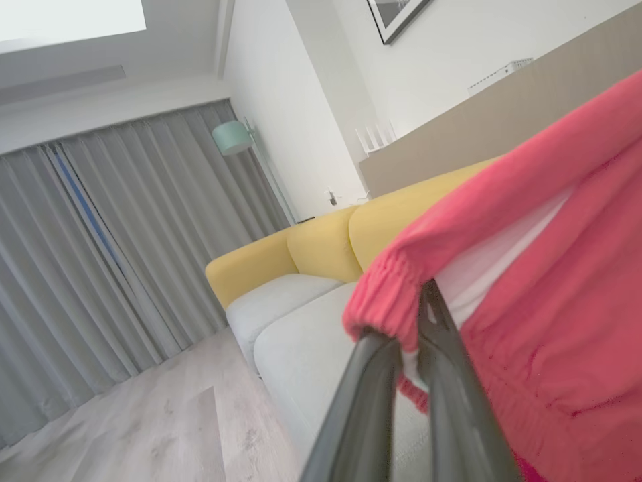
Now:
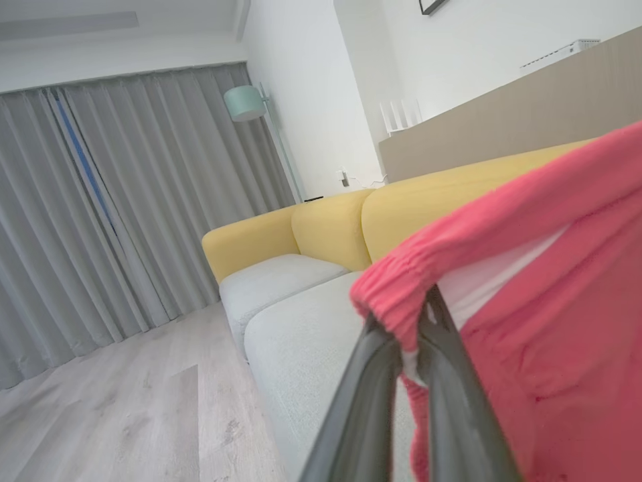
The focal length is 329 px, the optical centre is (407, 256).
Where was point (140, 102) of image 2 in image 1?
[133, 147]
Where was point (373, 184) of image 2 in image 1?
[358, 200]
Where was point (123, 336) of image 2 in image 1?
[139, 370]
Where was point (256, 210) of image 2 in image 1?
[253, 237]
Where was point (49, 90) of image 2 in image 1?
[48, 145]
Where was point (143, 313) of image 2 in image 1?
[156, 346]
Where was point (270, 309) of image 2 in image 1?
[274, 324]
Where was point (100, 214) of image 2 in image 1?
[106, 256]
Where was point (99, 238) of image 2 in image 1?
[107, 279]
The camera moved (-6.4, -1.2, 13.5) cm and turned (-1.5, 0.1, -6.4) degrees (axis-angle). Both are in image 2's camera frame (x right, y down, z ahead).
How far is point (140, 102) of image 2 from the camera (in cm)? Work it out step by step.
Same point in image 1: (133, 147)
Lens distortion: too large to triangulate
Depth ≈ 256.7 cm
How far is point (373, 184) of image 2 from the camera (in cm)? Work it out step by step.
Same point in image 1: (358, 200)
Lens distortion: small
Without the rotation = (358, 200) rotated by (1.5, -0.1, 6.4) degrees = (364, 186)
Disparity in x = 364 − 373 = -9 px, too small to triangulate
Depth ≈ 184.6 cm
